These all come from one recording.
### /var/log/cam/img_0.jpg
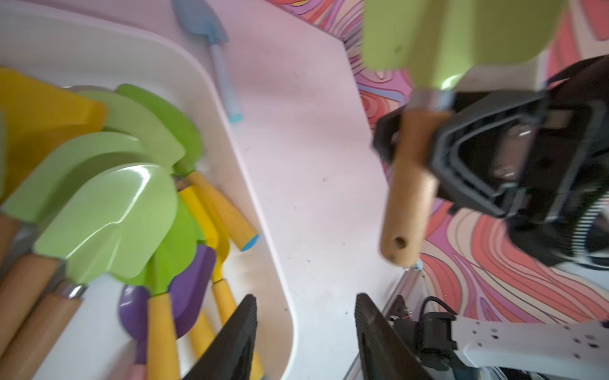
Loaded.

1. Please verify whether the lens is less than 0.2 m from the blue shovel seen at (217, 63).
No
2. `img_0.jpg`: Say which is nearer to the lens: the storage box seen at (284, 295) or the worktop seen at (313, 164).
The storage box
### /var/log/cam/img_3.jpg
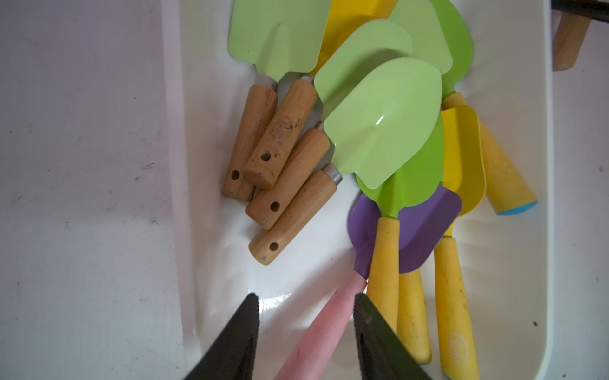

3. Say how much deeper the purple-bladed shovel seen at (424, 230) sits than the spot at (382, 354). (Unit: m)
0.118 m
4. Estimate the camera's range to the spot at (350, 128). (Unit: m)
0.168 m
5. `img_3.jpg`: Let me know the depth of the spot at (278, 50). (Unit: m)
0.163 m
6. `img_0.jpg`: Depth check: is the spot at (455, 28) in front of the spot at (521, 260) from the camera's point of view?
Yes
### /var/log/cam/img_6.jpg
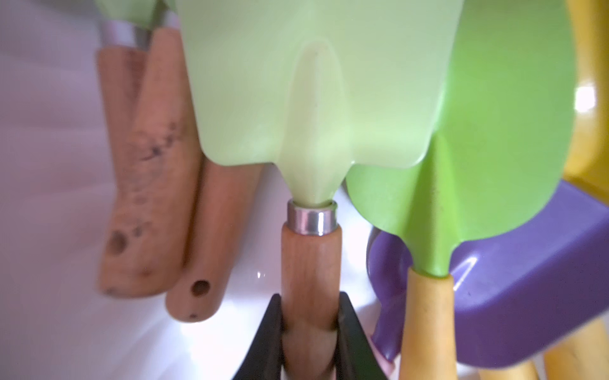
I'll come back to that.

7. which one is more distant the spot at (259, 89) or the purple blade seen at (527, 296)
The purple blade seen at (527, 296)
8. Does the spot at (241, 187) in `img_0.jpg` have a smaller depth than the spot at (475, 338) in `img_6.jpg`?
No
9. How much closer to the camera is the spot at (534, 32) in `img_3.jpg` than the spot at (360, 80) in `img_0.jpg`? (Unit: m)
0.551 m
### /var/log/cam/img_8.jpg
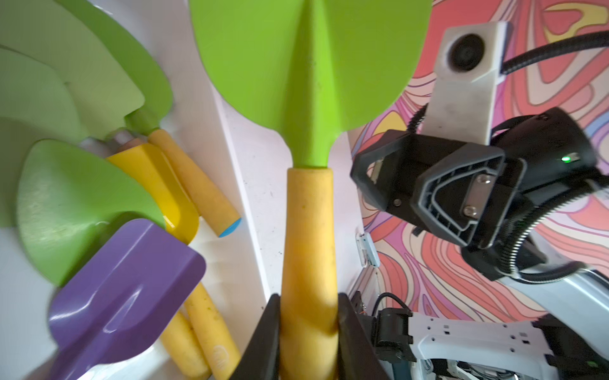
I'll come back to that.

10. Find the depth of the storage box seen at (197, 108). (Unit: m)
0.190 m
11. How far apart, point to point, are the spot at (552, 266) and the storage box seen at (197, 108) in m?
0.402 m
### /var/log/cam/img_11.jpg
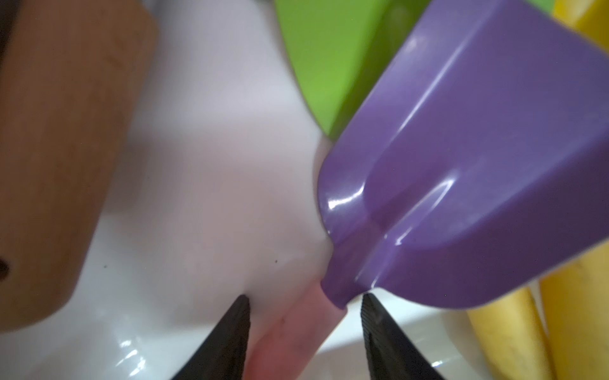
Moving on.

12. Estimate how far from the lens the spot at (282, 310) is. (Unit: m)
0.097 m
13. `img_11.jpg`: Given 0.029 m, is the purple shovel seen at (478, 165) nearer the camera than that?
No
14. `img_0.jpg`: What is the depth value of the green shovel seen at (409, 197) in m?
0.114 m
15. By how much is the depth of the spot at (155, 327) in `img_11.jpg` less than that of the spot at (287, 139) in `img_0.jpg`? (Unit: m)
0.297 m
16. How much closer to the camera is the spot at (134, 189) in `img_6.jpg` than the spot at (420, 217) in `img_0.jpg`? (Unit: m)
0.050 m
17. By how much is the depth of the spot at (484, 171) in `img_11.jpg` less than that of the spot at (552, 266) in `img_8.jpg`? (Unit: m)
0.169 m
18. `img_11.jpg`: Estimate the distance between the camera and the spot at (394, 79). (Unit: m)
0.064 m
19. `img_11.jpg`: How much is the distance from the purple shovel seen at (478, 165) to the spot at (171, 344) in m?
0.140 m
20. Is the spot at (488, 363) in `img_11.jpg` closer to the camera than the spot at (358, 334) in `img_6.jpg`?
No
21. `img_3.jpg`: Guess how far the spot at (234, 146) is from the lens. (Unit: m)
0.153 m
